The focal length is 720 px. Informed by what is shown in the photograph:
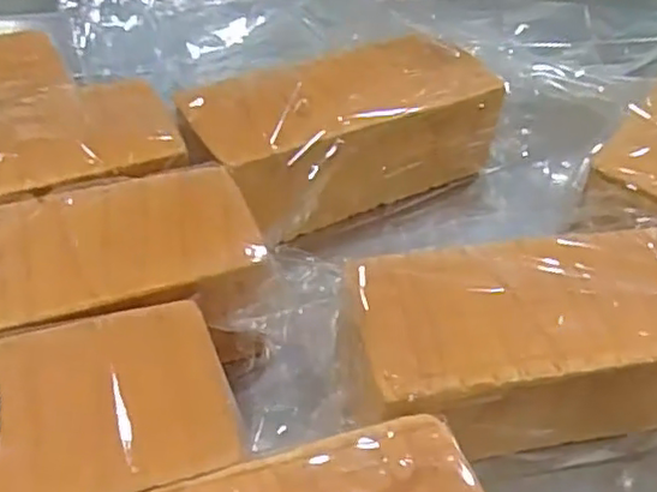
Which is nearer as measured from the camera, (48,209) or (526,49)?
(48,209)

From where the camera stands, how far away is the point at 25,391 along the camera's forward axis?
48.4 cm

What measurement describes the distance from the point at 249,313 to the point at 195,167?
0.495ft

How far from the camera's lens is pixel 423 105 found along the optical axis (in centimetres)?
79.7

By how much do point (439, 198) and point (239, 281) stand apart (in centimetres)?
35.0

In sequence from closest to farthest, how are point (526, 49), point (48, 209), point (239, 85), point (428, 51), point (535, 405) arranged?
point (535, 405)
point (48, 209)
point (239, 85)
point (428, 51)
point (526, 49)

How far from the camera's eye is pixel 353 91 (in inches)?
30.54

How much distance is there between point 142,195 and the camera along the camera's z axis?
2.095 feet

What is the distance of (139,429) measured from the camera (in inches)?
18.64

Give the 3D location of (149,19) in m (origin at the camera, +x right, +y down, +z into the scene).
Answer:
(-0.244, -0.309, 0.993)

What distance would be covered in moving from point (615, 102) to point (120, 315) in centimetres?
69.4

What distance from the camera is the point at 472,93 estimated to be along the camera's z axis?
2.629 ft

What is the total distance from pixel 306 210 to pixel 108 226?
8.61 inches

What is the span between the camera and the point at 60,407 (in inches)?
18.78

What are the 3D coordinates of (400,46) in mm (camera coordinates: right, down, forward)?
(85, -234, 842)

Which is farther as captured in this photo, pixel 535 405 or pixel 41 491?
pixel 535 405

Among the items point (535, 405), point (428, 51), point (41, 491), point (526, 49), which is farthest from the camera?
point (526, 49)

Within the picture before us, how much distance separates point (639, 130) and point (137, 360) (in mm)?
576

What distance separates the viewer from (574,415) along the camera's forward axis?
56.9cm

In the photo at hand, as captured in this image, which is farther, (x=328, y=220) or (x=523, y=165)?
(x=523, y=165)

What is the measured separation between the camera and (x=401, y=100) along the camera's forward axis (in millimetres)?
792

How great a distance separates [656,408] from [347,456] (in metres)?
0.28

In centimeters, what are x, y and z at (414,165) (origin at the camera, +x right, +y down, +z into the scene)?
(9.9, -9.2, 81.9)
